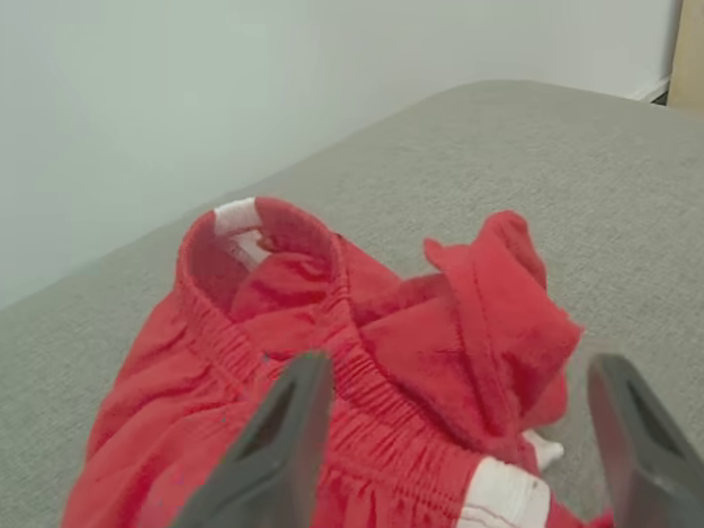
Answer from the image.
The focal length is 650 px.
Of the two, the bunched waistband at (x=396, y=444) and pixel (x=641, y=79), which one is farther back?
pixel (x=641, y=79)
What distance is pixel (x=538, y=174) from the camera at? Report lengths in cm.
39
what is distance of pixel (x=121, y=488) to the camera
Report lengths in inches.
7
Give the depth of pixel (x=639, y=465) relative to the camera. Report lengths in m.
0.07
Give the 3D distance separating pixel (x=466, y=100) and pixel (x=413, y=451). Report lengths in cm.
42
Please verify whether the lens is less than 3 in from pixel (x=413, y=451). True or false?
False.
